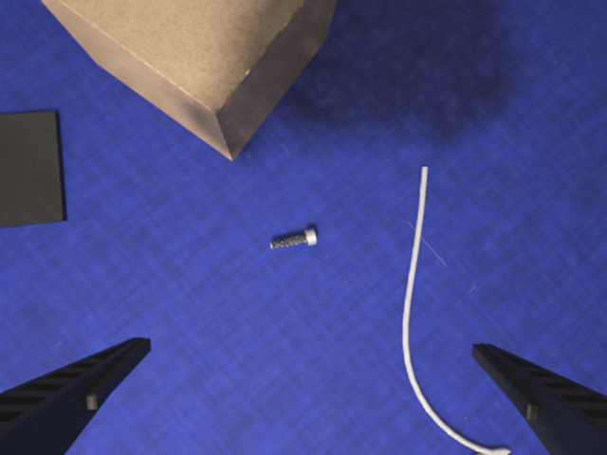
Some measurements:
Measured from the camera, the tile at pixel (31, 170) is 9.2 inches away.
The tile at pixel (31, 170) and the bolt at pixel (297, 239) are 7.4 inches apart.
The z-distance from the camera to the bolt at pixel (297, 239) is 9.7 inches.
The front-to-back separation from the box at pixel (202, 55) back to pixel (41, 143) is 2.6 inches.
Pixel (260, 335) sits 9.7 inches from the camera.
A string stretched from the box at pixel (202, 55) to pixel (260, 335) would measure 7.1 inches.
